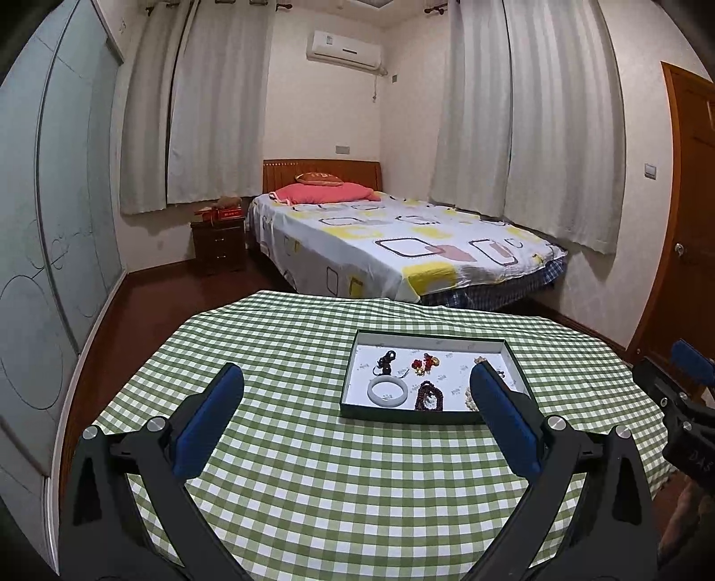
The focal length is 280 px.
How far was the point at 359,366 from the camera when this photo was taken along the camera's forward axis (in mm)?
508

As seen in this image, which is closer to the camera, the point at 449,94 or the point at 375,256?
the point at 375,256

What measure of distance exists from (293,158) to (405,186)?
1.205 meters

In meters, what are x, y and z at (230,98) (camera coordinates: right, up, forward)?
(-1.130, 1.688, 1.818)

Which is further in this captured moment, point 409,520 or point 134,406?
point 134,406

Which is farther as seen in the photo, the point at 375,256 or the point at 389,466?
the point at 375,256

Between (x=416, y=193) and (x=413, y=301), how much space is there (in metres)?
2.152

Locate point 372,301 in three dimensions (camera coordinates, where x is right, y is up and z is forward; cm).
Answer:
(4.0, -3.8, 76.4)

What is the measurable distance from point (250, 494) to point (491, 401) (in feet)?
1.082

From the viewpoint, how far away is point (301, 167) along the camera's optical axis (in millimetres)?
2514

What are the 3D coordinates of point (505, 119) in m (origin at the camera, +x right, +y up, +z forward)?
(1.082, 1.237, 1.524)

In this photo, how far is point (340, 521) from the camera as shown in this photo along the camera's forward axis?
236 mm

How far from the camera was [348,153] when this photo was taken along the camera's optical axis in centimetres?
280.4

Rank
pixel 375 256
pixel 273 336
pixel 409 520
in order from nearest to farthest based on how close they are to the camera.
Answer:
pixel 409 520, pixel 273 336, pixel 375 256

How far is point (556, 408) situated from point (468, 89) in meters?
2.282

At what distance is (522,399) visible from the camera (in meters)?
0.080

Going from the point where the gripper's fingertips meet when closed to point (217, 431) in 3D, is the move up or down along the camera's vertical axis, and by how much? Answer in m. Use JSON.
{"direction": "down", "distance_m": 0.018}

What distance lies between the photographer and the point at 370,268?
90.5 centimetres

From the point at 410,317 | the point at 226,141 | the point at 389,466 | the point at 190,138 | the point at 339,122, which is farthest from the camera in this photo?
the point at 339,122

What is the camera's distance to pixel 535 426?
2.60 inches

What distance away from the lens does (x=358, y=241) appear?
1.053 m

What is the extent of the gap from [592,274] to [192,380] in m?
2.068

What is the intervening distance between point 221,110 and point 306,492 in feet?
8.713

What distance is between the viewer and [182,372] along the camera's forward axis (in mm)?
440

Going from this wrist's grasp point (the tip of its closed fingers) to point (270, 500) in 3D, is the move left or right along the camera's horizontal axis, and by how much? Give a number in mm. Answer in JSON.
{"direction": "left", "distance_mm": 108}

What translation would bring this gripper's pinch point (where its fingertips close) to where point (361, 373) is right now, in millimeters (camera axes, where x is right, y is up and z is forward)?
(6, -122, 361)

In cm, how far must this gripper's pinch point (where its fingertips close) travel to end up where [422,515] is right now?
27.5
